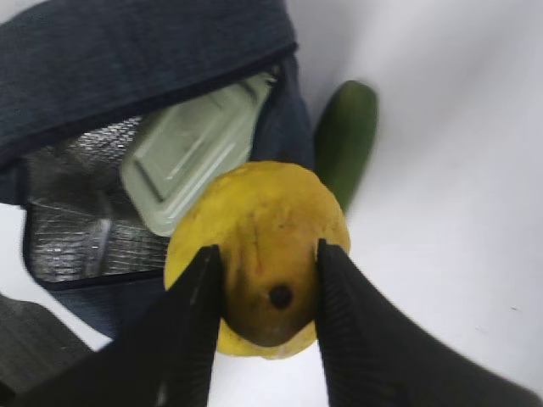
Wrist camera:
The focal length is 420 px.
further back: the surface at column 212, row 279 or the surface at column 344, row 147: the surface at column 344, row 147
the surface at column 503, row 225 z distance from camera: 12.8 inches
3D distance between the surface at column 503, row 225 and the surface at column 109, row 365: 12.9 inches
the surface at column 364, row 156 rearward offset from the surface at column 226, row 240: 8.2 inches
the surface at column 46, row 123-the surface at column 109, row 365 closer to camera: the surface at column 109, row 365
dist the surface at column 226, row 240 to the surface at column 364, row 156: 9.1 inches
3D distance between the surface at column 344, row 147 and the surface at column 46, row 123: 8.3 inches
